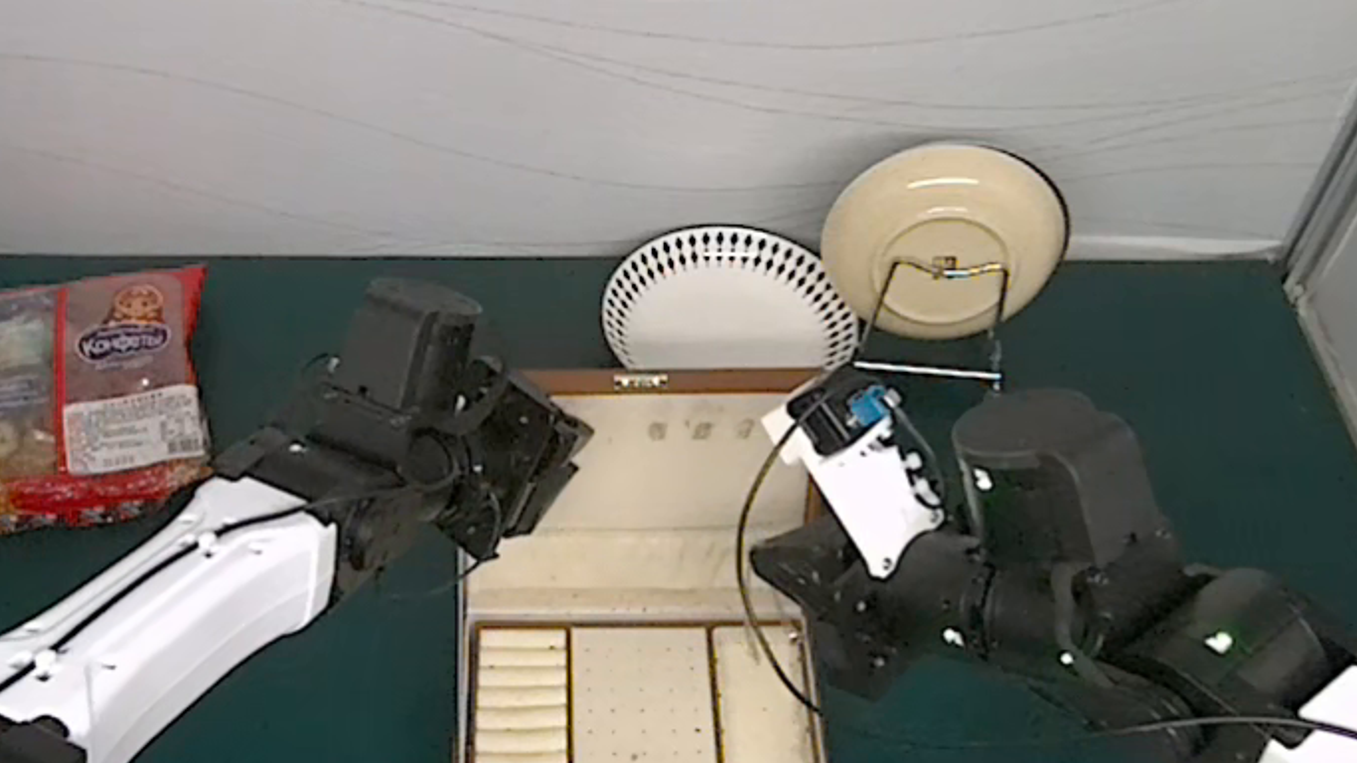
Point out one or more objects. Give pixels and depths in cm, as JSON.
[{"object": "cream plate", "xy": [932, 243], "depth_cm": 105.5}, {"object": "red snack bag", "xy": [80, 398], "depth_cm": 109.1}, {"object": "wire plate stand", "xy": [861, 358], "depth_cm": 113.3}, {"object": "white patterned bowl", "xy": [686, 299], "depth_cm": 120.3}]
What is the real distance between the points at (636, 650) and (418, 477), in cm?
29.3
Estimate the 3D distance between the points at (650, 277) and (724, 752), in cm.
44.6
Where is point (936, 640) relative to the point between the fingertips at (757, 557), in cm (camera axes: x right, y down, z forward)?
6.6, 2.5, -10.9
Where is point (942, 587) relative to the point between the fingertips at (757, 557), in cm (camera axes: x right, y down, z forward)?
6.7, 0.0, -11.6
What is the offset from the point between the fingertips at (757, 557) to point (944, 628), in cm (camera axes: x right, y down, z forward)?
6.7, 1.9, -11.6
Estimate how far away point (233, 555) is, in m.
0.594
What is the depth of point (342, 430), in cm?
70.4
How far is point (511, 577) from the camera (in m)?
0.964
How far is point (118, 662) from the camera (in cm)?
52.6
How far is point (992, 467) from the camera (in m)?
0.580
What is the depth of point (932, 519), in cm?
69.4
